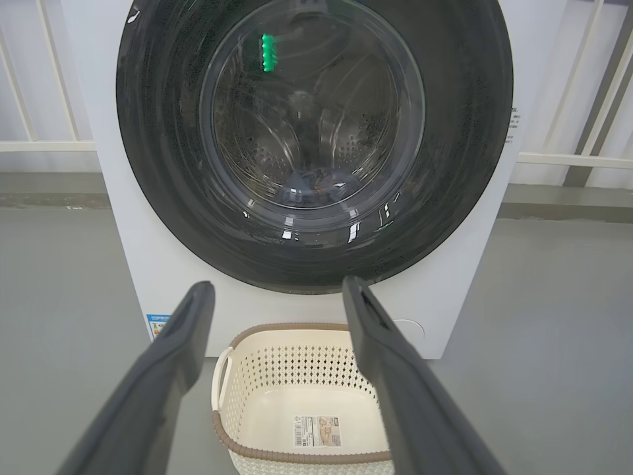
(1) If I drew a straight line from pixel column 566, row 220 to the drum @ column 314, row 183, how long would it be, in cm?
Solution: 128.8 centimeters.
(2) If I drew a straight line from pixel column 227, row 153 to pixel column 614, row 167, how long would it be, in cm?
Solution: 158.1 centimeters.
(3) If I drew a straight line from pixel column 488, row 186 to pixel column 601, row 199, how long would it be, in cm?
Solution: 125.7 centimeters.
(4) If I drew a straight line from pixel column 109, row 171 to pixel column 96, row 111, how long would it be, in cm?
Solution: 8.0 centimeters.
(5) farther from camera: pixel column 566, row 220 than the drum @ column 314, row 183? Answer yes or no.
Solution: Yes.
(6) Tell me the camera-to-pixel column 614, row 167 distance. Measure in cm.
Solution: 132.6 centimeters.
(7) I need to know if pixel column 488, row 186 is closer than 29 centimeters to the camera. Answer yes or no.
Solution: No.
